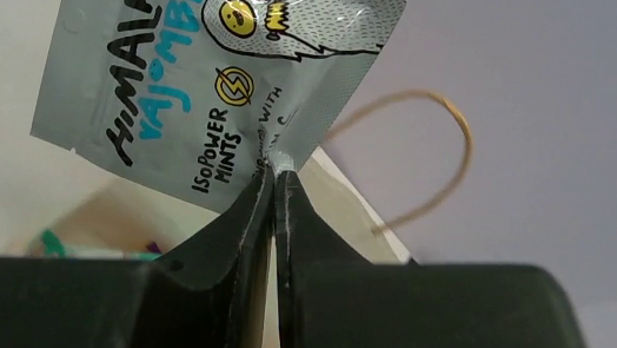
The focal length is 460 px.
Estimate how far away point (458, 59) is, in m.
0.60
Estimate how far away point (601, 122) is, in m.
0.54
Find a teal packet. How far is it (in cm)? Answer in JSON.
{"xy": [210, 50], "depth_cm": 14.1}
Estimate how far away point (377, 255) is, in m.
0.33
